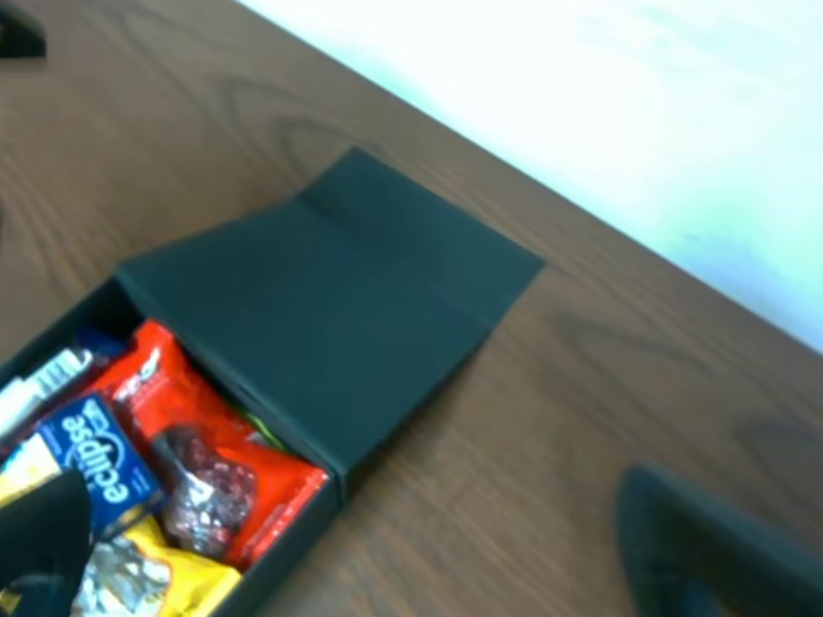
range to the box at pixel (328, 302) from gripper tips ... 12 inches
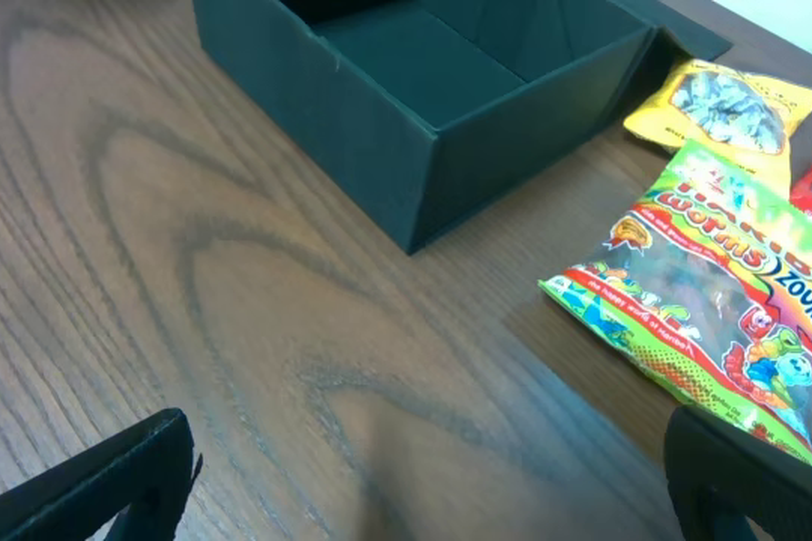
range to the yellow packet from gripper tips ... 14 inches
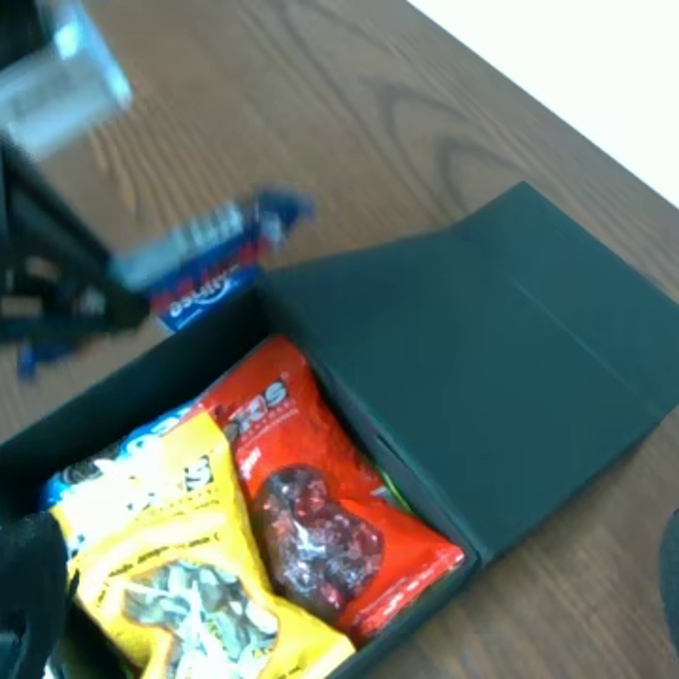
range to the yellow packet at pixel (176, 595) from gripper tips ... 9 inches
